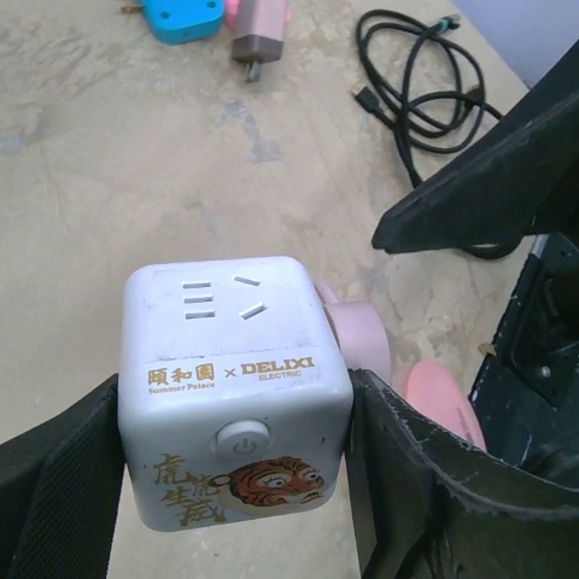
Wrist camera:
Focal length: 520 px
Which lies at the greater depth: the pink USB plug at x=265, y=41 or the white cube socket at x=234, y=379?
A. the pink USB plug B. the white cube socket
A

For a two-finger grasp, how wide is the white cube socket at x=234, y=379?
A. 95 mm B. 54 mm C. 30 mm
B

